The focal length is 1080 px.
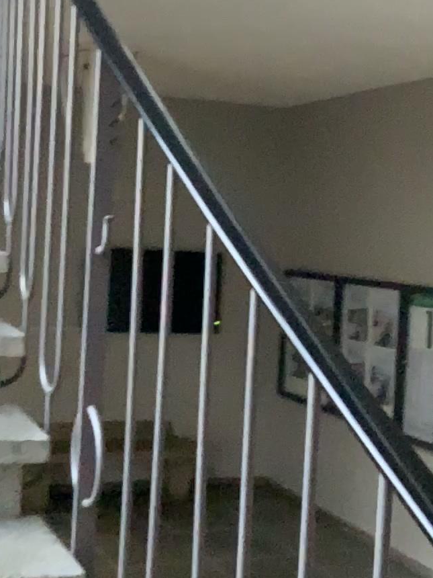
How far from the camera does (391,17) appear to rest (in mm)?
4977

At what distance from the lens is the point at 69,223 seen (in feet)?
7.13

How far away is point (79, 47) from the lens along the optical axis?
2209 millimetres

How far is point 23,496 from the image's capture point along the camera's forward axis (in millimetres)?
2134

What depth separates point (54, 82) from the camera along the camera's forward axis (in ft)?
7.32

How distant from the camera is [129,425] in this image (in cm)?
171

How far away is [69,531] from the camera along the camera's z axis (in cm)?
200
